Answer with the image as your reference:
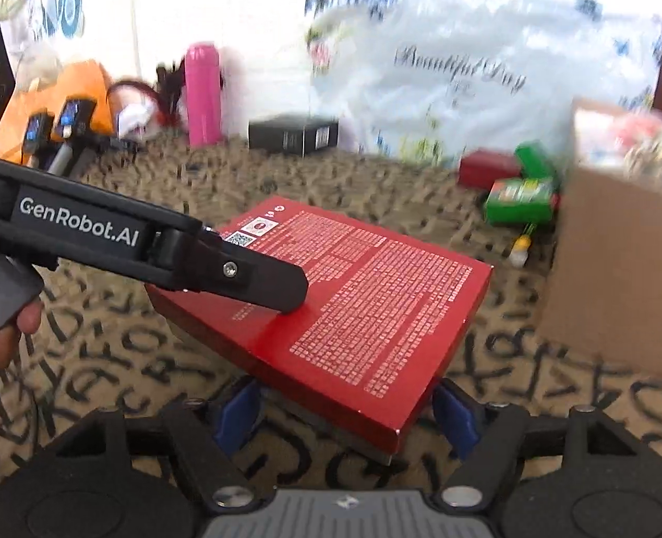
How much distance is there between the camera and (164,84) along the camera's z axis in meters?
0.692

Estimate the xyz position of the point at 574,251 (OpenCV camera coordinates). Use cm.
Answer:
(13.0, -1.1, 18.0)

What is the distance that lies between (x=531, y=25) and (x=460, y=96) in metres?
0.139

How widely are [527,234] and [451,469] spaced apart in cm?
22.4

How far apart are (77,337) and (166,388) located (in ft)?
0.354

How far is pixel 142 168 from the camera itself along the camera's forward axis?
58.6cm

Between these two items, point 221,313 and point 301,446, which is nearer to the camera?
point 221,313

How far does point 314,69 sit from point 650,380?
1.922 ft

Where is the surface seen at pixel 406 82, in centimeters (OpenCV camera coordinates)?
(10.0, -25.7, 48.3)

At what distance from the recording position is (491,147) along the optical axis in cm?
45.7

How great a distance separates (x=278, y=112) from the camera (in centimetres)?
65.3

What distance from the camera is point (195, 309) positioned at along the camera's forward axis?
0.139m

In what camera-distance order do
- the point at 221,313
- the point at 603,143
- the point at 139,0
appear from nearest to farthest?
1. the point at 221,313
2. the point at 603,143
3. the point at 139,0

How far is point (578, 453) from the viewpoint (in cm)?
5.9

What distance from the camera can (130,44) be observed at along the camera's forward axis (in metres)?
0.785

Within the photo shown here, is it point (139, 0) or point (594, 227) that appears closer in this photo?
point (594, 227)

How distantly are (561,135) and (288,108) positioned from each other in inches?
17.48

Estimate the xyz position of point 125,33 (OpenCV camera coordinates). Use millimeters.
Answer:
(-541, -623, 776)

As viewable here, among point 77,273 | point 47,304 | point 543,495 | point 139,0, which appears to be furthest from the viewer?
point 139,0

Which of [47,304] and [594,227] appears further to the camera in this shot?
[47,304]

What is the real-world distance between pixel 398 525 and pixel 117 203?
103 mm

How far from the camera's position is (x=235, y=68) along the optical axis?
2.158 feet

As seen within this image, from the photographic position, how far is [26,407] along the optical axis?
19.1 centimetres
